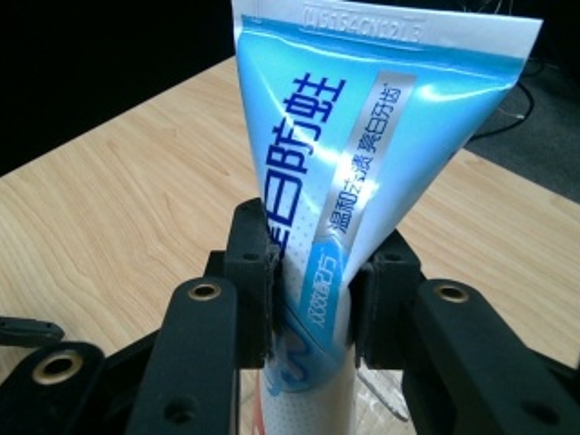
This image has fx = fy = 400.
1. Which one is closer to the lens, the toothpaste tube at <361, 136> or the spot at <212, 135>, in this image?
the toothpaste tube at <361, 136>
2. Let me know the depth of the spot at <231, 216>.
33.7 cm
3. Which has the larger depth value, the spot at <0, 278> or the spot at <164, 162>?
the spot at <164, 162>
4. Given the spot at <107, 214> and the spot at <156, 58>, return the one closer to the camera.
the spot at <107, 214>
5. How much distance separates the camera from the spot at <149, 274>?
30.5 cm
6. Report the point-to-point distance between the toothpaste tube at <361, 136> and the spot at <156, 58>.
68.9 cm
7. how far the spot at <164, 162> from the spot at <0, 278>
17.1 cm
